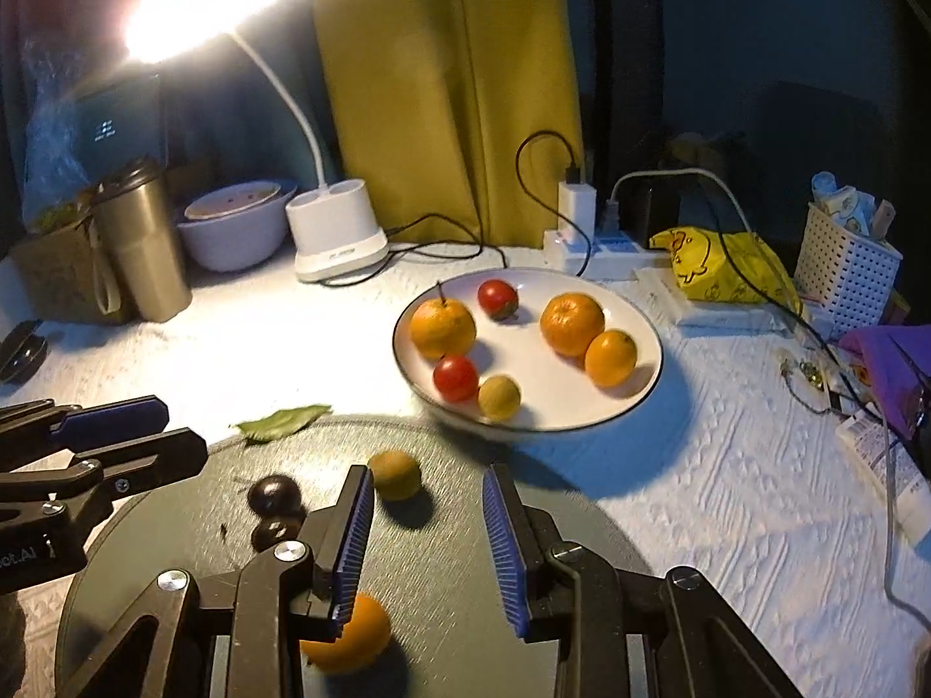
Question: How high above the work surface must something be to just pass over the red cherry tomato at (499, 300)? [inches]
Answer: 1.1 inches.

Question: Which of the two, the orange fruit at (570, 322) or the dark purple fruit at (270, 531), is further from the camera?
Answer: The orange fruit.

